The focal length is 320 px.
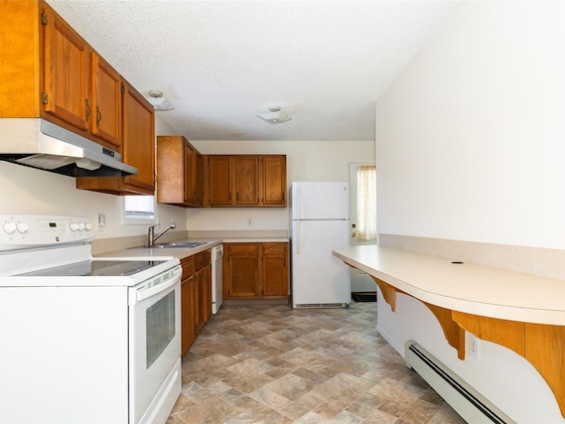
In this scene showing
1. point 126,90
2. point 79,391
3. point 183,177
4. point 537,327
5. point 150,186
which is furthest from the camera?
point 183,177

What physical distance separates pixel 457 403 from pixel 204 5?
2.63 meters

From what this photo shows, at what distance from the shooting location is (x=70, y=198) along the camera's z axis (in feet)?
7.29

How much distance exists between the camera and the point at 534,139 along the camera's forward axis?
133cm

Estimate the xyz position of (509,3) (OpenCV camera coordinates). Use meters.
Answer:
(1.05, -0.96, 1.47)

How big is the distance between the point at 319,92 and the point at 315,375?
8.21ft

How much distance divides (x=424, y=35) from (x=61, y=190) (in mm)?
2595

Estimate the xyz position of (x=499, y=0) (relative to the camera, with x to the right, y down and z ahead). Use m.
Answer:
(1.04, -1.02, 1.54)

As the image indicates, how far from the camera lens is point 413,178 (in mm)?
2488

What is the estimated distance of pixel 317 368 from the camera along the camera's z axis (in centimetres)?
255

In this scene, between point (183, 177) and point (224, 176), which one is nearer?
point (183, 177)

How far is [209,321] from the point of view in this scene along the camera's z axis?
3.80 metres

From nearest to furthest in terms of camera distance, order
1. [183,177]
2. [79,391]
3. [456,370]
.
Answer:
[79,391] → [456,370] → [183,177]

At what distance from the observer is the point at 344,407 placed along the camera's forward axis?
201 cm

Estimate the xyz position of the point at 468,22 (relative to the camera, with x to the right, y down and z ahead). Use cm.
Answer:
(103, -106, 178)

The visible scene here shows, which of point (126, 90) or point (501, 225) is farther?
point (126, 90)

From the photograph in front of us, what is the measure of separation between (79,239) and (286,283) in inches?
116

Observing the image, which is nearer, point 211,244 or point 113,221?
point 113,221

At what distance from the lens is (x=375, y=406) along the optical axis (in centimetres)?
201

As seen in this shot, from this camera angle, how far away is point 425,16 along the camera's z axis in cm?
195

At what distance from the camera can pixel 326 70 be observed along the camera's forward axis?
2.68 m

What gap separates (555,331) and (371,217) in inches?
162

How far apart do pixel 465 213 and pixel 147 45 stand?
2.34 meters
